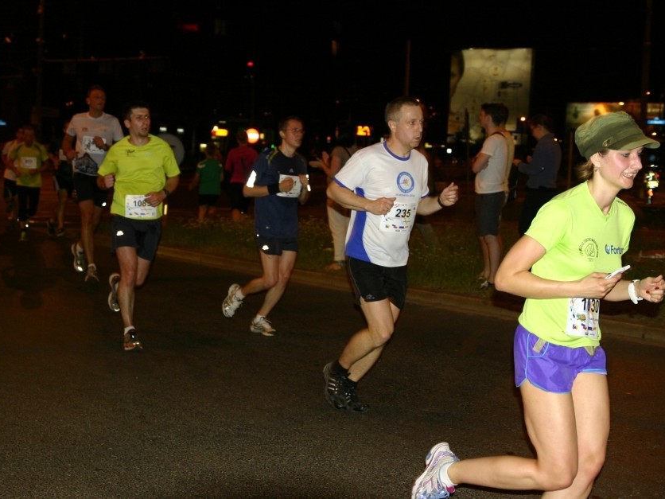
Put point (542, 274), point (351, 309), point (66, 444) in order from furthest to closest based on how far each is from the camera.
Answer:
1. point (351, 309)
2. point (66, 444)
3. point (542, 274)

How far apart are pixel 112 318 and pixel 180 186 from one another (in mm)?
27476

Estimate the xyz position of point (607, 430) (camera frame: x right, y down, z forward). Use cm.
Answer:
(111, 73, 365)

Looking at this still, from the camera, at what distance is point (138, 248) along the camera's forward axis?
7649 mm

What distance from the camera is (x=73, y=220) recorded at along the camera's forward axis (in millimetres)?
18912

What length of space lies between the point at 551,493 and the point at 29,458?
280 centimetres

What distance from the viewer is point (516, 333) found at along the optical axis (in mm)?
3818

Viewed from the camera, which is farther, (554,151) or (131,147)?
(554,151)

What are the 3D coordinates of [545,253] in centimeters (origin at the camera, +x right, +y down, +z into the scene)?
(84, 2, 359)

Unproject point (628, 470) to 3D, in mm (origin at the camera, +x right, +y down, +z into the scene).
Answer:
(1629, 1219, 4979)

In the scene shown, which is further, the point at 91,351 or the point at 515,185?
the point at 515,185

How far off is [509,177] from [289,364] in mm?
4540

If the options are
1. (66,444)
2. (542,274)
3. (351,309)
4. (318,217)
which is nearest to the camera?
(542,274)

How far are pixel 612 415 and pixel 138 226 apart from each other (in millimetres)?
4039

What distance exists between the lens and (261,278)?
27.1 feet

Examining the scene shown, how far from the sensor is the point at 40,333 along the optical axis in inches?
320

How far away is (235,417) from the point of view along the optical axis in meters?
5.75

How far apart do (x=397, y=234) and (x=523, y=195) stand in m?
28.7

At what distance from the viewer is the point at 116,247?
755cm

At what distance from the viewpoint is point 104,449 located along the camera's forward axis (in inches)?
199

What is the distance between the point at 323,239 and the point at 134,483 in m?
10.4

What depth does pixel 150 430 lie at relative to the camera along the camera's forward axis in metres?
5.42

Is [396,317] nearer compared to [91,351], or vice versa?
[396,317]
